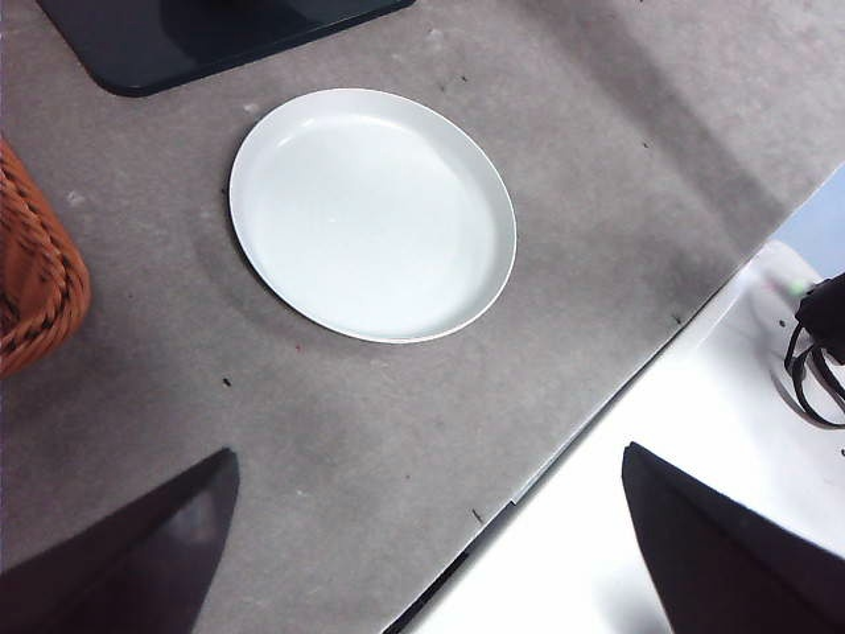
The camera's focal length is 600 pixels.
> what is distance between the plate @ (374, 218) and the wicker basket @ (45, 287)
0.191 m
> Quick check: width of the plate @ (374, 218)?
0.186 m
